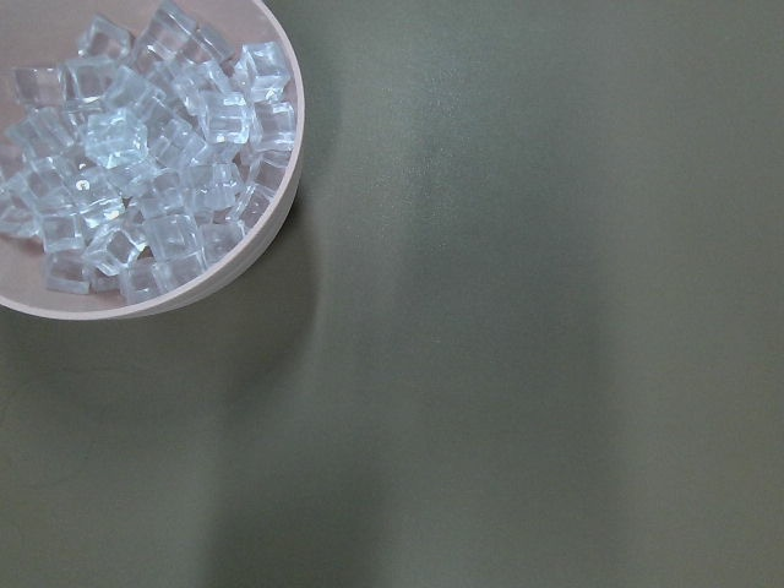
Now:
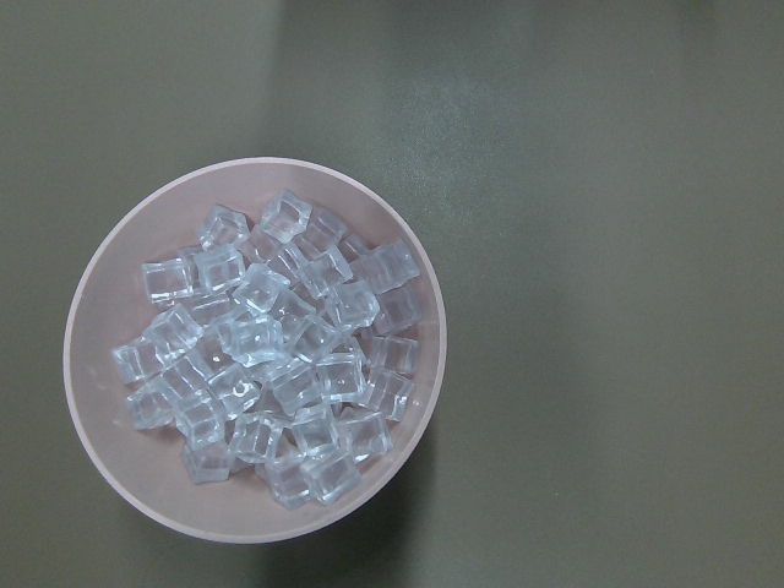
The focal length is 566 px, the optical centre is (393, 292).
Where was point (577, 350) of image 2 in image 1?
[472, 205]
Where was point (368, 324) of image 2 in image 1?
[243, 140]
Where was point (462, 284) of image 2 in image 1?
[361, 135]
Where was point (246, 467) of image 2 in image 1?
[109, 284]
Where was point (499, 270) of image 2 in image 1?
[400, 123]
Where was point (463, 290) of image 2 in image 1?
[361, 141]
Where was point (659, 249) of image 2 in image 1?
[566, 110]
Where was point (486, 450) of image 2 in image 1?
[369, 296]
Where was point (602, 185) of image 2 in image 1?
[513, 46]
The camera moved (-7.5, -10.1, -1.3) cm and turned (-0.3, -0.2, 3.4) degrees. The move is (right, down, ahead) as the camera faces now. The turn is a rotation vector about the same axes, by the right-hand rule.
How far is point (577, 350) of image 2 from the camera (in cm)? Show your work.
In image 1: (472, 205)
Lens distortion: small
Without the rotation = (472, 205) rotated by (0.3, 0.2, -3.4) degrees = (469, 197)
Disparity in y = 197 − 350 = -153 px
Pixels from centre = 197 − 292 = -95 px
Depth = (focal length × move down − pixels from centre × move ahead) / disparity = (566 × (-10.1) − (-95) × (-1.3)) / (-153) = (-5716.6 − 123.5) / (-153) = -5840.1 / (-153) = 38.2 cm
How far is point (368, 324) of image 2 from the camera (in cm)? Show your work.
In image 1: (243, 140)
Lens distortion: small
Without the rotation = (243, 140) rotated by (0.3, 0.2, -3.4) degrees = (236, 146)
Disparity in y = 146 − 324 = -178 px
Pixels from centre = 146 − 292 = -146 px
Depth = (focal length × move down − pixels from centre × move ahead) / disparity = (566 × (-10.1) − (-146) × (-1.3)) / (-178) = (-5716.6 − 189.8) / (-178) = -5906.4 / (-178) = 33.2 cm
